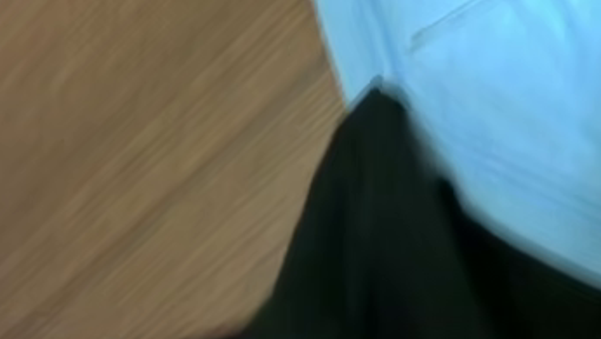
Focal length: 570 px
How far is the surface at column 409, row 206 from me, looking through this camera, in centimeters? approx. 18.1 centimeters
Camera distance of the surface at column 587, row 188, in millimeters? approx. 146 millimeters
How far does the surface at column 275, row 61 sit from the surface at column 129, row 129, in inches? approx. 2.9 inches
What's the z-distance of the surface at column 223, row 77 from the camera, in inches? approx. 9.4 inches
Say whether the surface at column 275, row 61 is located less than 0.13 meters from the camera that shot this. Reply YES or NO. NO
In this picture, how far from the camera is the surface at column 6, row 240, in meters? approx. 0.276 meters
